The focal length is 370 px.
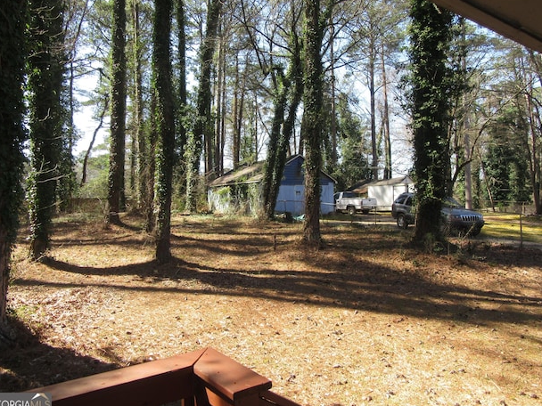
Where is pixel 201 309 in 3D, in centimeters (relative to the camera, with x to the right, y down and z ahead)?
(-134, 207, 716)

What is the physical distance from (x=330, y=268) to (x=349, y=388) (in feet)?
19.6

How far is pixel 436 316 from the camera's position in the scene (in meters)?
7.22

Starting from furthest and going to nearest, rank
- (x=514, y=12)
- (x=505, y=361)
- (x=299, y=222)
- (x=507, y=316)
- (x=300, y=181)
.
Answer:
(x=300, y=181) > (x=299, y=222) > (x=507, y=316) > (x=505, y=361) > (x=514, y=12)

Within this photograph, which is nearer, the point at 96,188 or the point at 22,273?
the point at 22,273

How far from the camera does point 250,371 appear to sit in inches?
60.7

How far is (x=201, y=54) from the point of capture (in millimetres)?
21160

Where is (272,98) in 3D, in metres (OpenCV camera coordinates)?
(0.07, -5.83, 20.38)

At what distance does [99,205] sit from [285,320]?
14695 mm

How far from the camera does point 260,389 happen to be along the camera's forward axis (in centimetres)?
143

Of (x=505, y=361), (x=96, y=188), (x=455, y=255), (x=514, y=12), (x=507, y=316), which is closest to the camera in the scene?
(x=514, y=12)

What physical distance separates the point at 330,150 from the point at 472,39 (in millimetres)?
23331

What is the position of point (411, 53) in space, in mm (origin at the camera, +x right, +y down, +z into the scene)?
(4420, -4702, 11507)

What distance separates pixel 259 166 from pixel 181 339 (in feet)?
72.0

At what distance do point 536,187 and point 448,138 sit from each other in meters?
23.2

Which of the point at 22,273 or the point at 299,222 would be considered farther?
the point at 299,222

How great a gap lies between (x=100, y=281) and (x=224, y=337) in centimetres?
405

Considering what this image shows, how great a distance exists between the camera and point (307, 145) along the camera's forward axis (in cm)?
1277

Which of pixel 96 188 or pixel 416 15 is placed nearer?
pixel 416 15

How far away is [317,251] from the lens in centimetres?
1177

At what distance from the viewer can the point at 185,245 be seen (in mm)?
12815

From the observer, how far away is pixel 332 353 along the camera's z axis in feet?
18.3

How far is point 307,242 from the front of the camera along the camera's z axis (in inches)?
484
